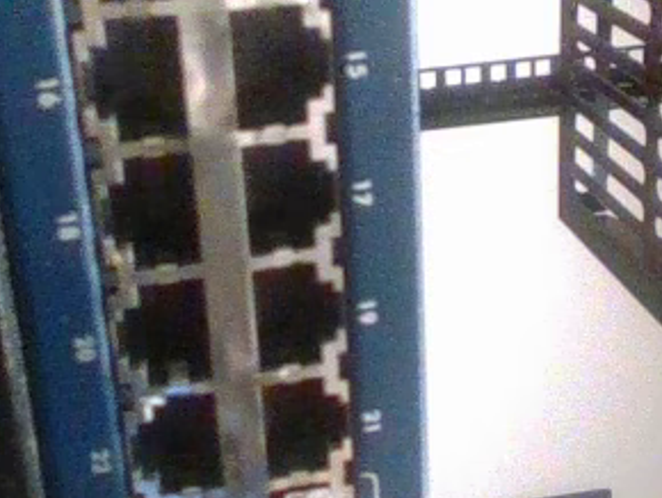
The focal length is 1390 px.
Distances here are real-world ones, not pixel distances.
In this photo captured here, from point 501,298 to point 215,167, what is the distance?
3711 mm

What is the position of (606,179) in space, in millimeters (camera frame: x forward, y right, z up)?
(570, 113, 29)

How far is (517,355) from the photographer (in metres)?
3.906

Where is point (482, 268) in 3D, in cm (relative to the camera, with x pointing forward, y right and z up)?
(377.1, 41.3, -5.2)

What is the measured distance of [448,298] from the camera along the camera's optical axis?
379.6 centimetres

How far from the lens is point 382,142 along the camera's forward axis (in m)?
0.148

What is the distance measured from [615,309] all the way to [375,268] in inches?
151.12

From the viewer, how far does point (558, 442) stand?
4.074m

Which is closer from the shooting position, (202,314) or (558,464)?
(202,314)

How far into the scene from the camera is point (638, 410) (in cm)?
407.3

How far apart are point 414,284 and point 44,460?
4.5 cm

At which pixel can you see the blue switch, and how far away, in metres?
[55, 325], 0.146 metres

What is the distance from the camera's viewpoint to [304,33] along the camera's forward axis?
5.59 inches

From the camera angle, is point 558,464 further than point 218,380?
Yes

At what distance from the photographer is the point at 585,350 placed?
12.939 ft

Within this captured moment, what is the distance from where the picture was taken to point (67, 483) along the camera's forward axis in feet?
0.502

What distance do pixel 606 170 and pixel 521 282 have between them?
3.279 m

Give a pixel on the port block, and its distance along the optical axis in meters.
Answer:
[190, 209], 0.147 meters
